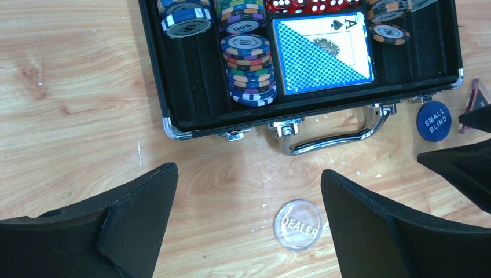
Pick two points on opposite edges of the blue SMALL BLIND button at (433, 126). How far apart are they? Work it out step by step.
Physical size ≈ 4.7 cm
Edges: (433, 101), (433, 142)
Size in pixels = 142 − 101 = 41 px
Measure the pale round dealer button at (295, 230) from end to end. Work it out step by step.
Physical size ≈ 5.1 cm
Edges: (287, 248), (310, 202)
Size in pixels = √((310 − 287)² + (248 − 202)²) = 51 px
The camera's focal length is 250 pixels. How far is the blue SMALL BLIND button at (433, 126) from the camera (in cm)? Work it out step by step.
Distance = focal length × physical size ÷ size in pixels = 250 × 4.7 ÷ 41 = 28.7 cm
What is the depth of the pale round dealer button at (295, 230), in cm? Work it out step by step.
Distance = focal length × physical size ÷ size in pixels = 250 × 5.1 ÷ 51 = 25.0 cm
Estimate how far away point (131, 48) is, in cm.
21.0
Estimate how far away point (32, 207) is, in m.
0.196
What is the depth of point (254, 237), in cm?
24.1
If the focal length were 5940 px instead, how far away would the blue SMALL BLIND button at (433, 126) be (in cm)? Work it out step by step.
Distance = focal length × physical size ÷ size in pixels = 5940 × 4.7 ÷ 41 = 680.9 cm
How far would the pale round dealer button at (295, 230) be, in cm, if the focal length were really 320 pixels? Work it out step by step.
Distance = focal length × physical size ÷ size in pixels = 320 × 5.1 ÷ 51 = 32.0 cm
